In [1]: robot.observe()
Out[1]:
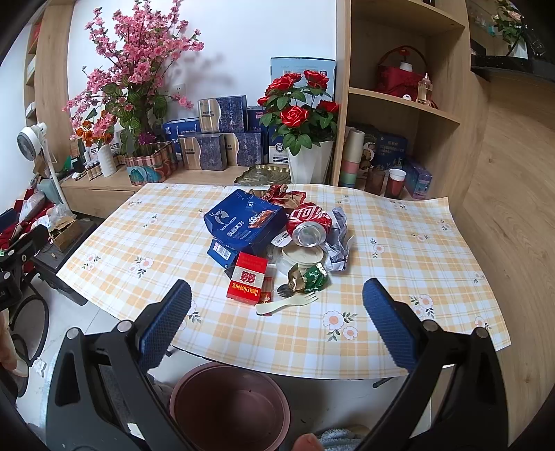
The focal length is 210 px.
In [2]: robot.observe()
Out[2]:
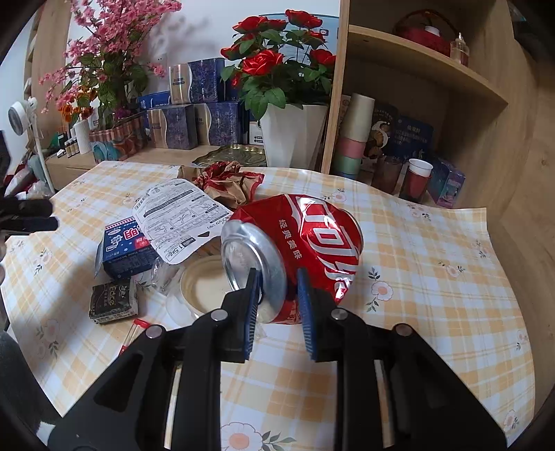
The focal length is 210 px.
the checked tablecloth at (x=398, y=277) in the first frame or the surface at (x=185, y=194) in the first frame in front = the checked tablecloth at (x=398, y=277) in the first frame
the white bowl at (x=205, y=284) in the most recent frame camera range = 230 millimetres
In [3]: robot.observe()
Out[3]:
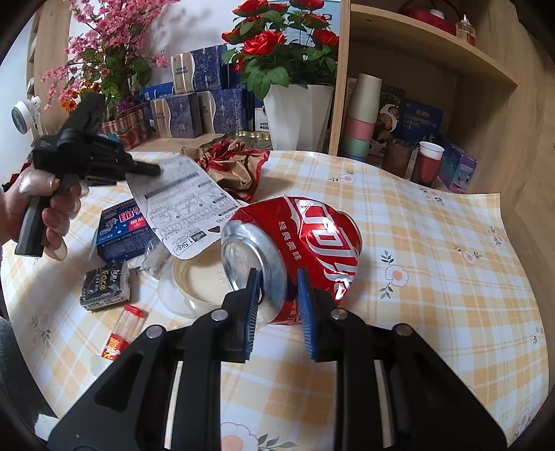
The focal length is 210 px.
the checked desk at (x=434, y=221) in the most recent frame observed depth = 297 millimetres
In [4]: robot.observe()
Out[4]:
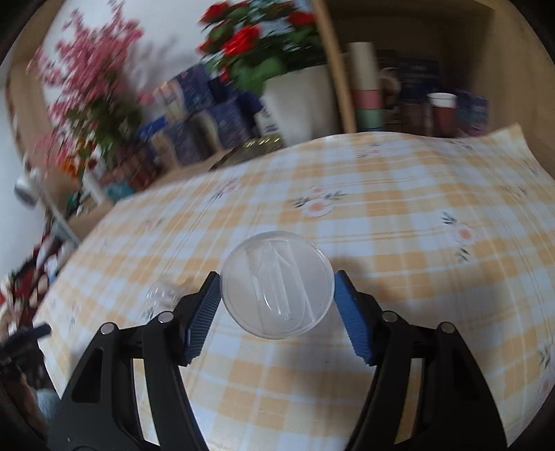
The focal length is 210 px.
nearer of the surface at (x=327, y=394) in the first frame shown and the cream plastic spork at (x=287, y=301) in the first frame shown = the cream plastic spork at (x=287, y=301) in the first frame shown
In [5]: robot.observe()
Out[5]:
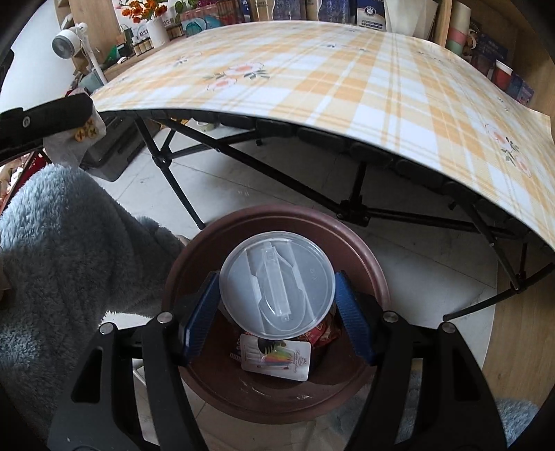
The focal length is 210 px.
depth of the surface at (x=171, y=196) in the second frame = 281 millimetres
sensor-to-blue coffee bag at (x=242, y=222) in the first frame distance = 465 millimetres
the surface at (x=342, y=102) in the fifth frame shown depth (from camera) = 122 millimetres
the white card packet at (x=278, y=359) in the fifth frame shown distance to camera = 268 millimetres
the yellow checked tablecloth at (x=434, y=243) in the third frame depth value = 255 millimetres
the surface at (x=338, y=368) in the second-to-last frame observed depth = 115 millimetres
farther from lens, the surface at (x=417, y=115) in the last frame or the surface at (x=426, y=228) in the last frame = the surface at (x=426, y=228) in the last frame
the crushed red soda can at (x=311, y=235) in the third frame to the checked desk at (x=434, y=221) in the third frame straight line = 289 millimetres
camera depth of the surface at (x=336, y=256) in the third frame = 148 millimetres
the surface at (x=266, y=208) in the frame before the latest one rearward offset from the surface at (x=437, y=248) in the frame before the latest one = 131 millimetres
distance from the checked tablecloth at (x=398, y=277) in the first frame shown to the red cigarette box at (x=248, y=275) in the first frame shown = 323 millimetres
